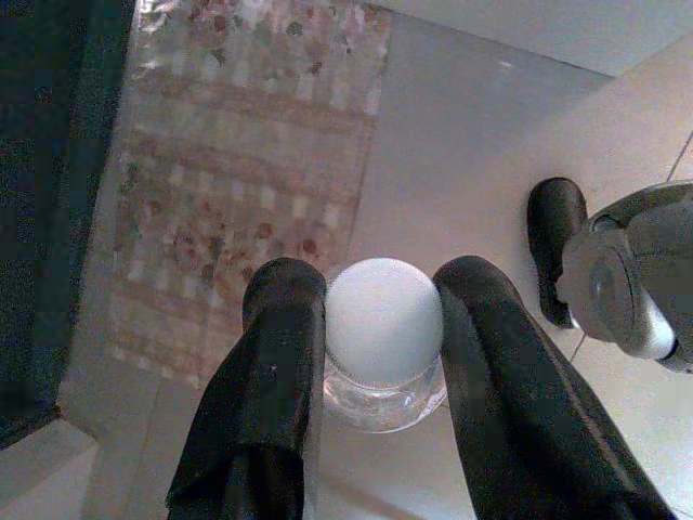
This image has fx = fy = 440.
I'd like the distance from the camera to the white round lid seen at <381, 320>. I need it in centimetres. 9.1 cm.
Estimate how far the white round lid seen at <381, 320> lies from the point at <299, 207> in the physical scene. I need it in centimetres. 58.1 cm.
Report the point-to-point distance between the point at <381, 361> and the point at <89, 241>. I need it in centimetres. 80.1 cm.
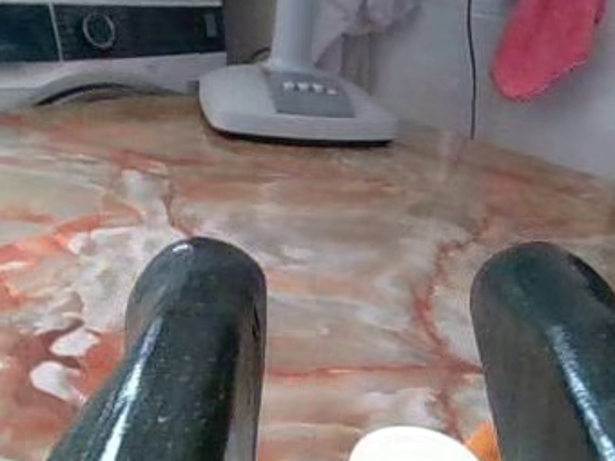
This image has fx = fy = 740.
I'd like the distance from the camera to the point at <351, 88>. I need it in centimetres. 93.5 cm.
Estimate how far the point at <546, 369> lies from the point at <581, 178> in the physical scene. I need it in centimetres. 85.0 cm.
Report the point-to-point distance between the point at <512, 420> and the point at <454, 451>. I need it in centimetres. 7.4 cm.
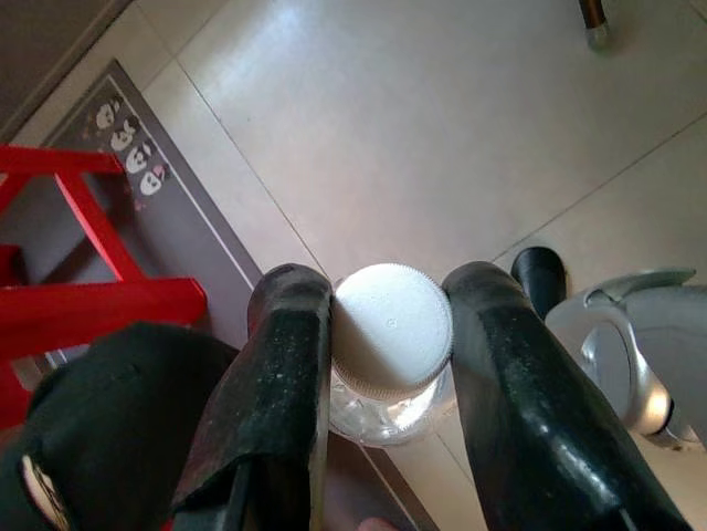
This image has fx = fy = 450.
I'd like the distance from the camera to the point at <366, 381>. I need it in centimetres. 9.0 cm.
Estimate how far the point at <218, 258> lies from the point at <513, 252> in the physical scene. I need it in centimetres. 47.8 cm.
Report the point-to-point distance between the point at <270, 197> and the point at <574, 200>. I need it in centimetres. 45.5 cm.
